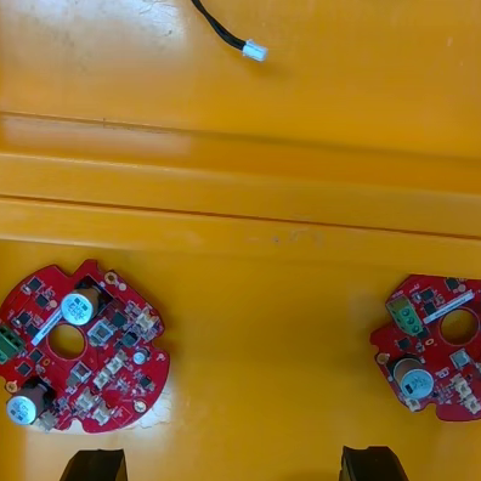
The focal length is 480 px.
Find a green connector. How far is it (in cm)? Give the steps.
Pixel: (401, 311)
Edge pixels: (395, 298), (416, 334)
Span in pixels = sqrt((416 - 395)^2 + (334 - 298)^2) = 42 px
Real span ≈ 2.1 cm
Depth = focal length * real span / span in pixels = 480 * 2.1 / 42 = 24.0 cm
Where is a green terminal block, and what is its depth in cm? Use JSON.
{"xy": [0, 343], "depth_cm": 23.2}
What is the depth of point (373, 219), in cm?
16.6
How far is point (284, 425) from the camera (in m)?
0.270
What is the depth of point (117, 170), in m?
0.158
